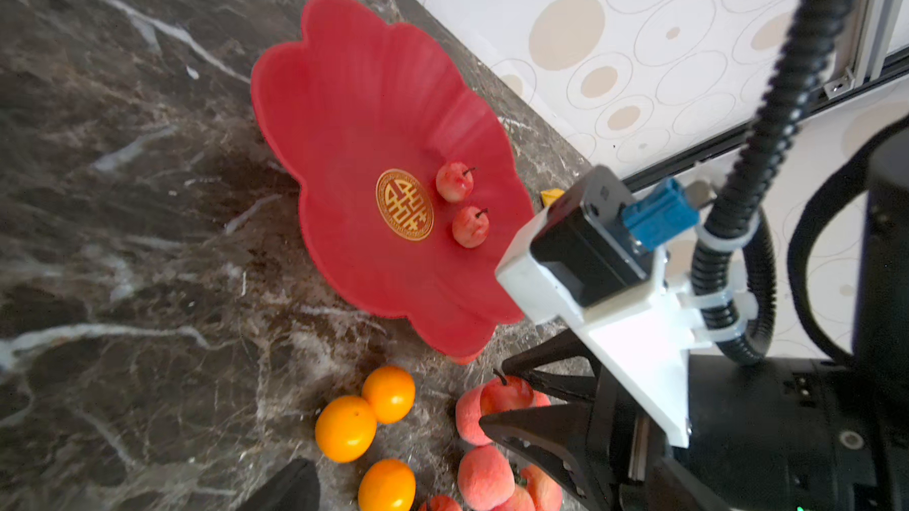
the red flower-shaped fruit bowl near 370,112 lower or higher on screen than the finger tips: Higher
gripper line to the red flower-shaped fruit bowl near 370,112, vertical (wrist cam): 8 cm up
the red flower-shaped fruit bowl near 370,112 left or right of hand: Left
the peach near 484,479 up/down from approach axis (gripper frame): 14 cm down
